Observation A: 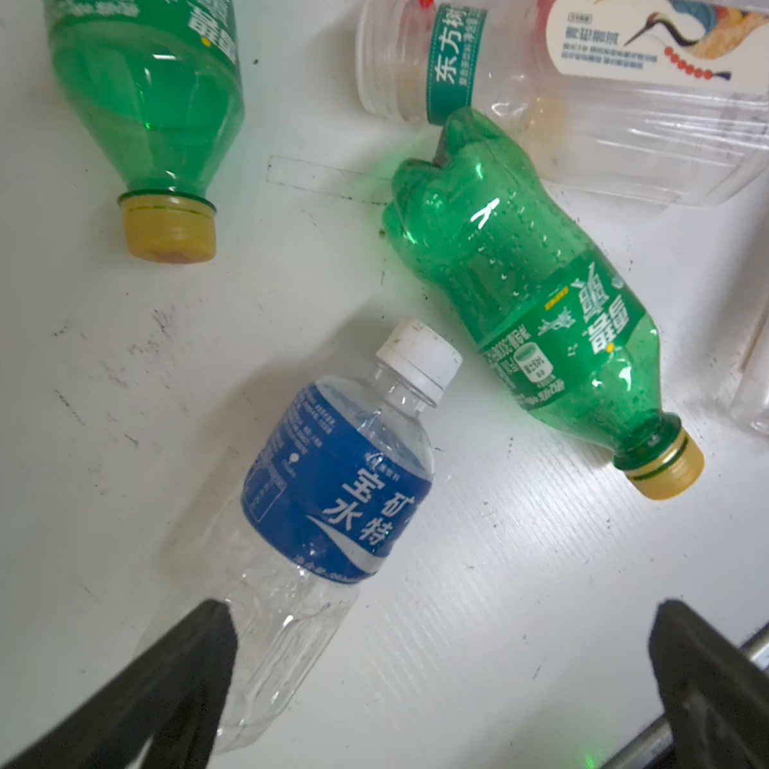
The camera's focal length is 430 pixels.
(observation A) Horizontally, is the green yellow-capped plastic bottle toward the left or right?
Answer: Left.
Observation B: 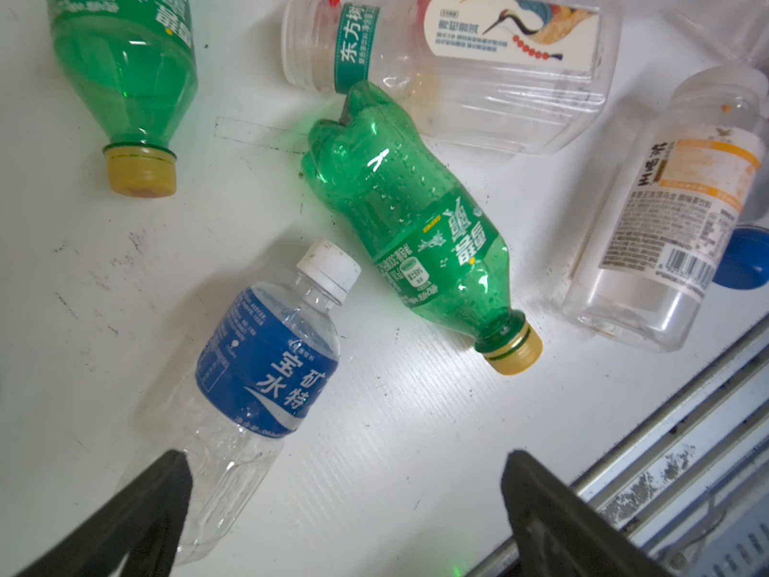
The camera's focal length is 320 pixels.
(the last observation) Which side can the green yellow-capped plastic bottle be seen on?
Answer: Left.
